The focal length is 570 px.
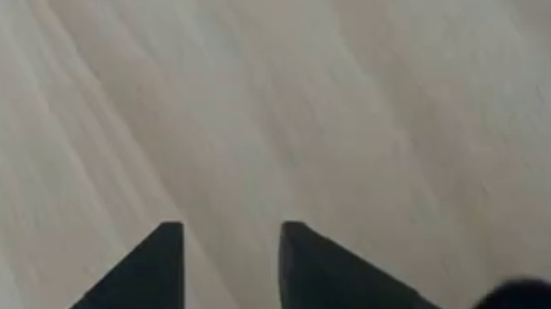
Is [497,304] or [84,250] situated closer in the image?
[497,304]

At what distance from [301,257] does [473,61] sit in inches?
2.84

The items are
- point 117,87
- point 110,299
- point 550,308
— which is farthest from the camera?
point 117,87

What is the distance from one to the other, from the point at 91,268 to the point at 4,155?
4.6 cm

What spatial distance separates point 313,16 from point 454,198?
5.7 cm

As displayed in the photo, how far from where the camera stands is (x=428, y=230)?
0.467 feet

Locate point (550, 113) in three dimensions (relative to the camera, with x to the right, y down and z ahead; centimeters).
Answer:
(6.1, -0.9, 13.8)

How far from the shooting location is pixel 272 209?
0.15 metres

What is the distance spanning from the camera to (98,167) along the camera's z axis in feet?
0.53

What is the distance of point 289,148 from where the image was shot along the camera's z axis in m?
0.15

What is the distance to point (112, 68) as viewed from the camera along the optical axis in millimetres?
161

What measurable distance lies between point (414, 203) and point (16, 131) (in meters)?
0.12

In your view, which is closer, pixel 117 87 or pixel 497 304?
pixel 497 304

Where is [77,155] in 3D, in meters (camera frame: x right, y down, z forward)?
(-0.059, 0.000, 0.162)

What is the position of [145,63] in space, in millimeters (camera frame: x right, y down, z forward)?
(-38, -26, 159)

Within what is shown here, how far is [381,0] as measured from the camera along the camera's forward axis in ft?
0.48

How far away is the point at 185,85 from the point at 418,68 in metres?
0.06

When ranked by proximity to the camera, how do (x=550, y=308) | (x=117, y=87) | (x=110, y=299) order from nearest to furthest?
(x=110, y=299)
(x=550, y=308)
(x=117, y=87)

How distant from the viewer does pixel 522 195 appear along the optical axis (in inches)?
5.46

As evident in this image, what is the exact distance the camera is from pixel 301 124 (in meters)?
0.15

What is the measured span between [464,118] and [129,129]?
0.289ft

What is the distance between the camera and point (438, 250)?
5.58 inches

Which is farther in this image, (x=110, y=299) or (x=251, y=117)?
(x=251, y=117)
